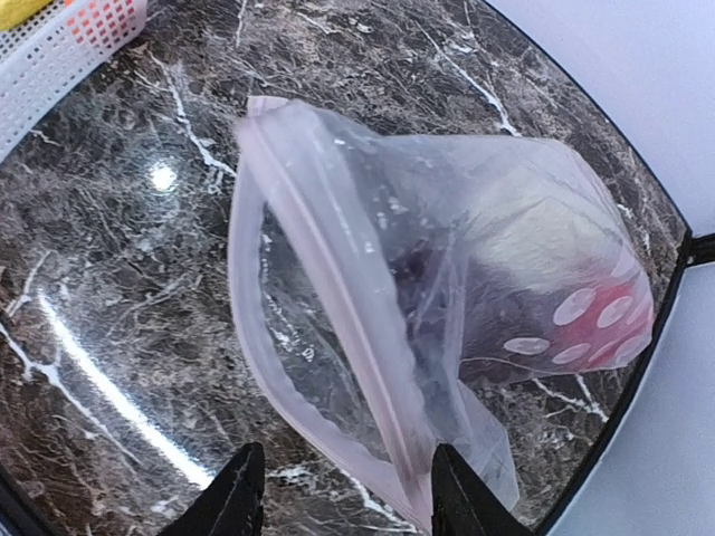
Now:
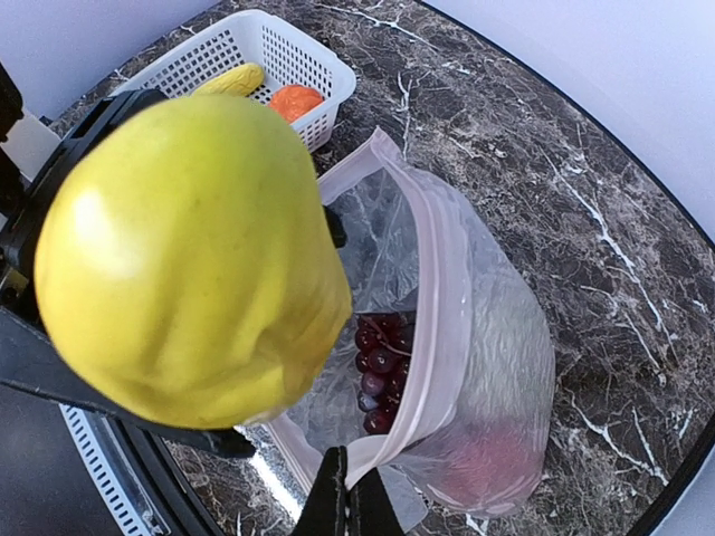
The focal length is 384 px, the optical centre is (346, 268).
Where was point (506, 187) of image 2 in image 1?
[372, 65]
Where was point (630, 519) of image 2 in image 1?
[570, 467]
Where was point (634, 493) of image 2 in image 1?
[570, 436]
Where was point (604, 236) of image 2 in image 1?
[505, 124]
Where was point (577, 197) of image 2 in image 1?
[466, 78]
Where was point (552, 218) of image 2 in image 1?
[435, 101]
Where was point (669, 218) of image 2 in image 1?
[581, 110]
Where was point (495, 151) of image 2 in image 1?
[358, 25]
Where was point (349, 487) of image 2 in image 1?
on the gripper
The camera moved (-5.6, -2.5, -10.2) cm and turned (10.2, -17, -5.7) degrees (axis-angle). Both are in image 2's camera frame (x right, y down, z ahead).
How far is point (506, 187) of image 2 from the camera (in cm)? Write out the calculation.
Same point in image 1: (372, 65)
Lens distortion: too large to triangulate
Depth ≈ 43.0 cm
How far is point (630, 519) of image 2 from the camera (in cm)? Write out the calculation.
Same point in image 1: (570, 467)
Lens distortion: too large to triangulate
Depth ≈ 28.2 cm
